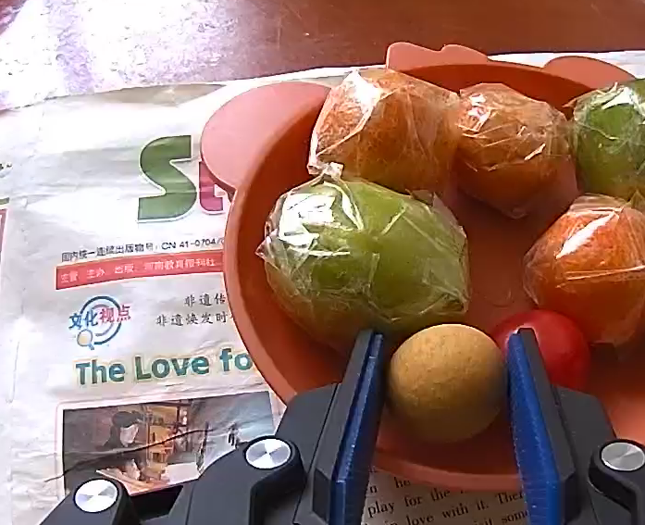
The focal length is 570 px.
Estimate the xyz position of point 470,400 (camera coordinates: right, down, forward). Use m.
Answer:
(0.029, 0.028, 0.110)

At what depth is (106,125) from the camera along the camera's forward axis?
0.185 meters

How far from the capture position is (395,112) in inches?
5.55

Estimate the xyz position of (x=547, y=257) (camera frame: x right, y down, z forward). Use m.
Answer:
(0.057, -0.001, 0.139)

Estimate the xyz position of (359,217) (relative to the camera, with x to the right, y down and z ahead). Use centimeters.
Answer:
(0.8, -1.0, 12.7)

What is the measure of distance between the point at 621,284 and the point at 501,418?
0.045 m

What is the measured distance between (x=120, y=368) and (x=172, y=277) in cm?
3.1

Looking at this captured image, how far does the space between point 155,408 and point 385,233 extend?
0.076 meters

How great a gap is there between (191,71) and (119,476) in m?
0.150

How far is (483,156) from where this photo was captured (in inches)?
6.12

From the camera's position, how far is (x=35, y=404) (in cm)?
14.2

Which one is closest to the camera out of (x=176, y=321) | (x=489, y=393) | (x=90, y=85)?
(x=489, y=393)

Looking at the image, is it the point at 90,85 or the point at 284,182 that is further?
the point at 90,85

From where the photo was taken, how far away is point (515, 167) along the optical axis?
0.508 ft

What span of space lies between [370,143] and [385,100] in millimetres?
13

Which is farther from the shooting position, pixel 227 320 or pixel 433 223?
pixel 227 320

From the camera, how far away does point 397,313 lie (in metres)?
0.124

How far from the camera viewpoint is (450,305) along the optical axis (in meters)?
0.127

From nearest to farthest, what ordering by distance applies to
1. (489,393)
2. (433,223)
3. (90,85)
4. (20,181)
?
(489,393) < (433,223) < (20,181) < (90,85)

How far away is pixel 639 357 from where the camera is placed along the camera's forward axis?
0.146 meters

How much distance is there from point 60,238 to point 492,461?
5.47 inches

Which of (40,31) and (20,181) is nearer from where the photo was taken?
(20,181)

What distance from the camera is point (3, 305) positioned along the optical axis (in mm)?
156
